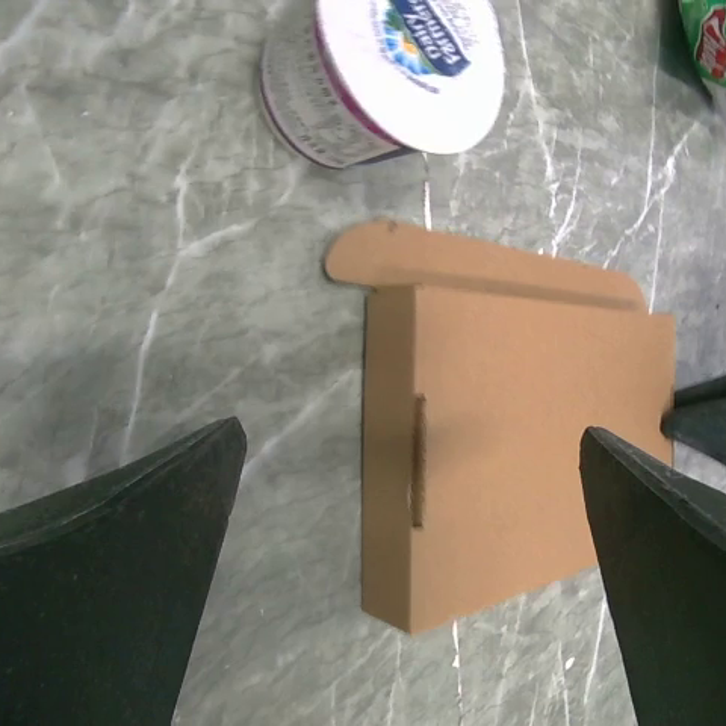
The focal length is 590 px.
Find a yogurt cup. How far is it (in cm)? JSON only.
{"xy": [368, 82], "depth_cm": 16.7}
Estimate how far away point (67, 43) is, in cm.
17.3
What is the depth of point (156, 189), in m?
0.190
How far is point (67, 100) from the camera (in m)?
0.173
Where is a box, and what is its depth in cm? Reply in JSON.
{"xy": [502, 348], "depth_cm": 24.8}
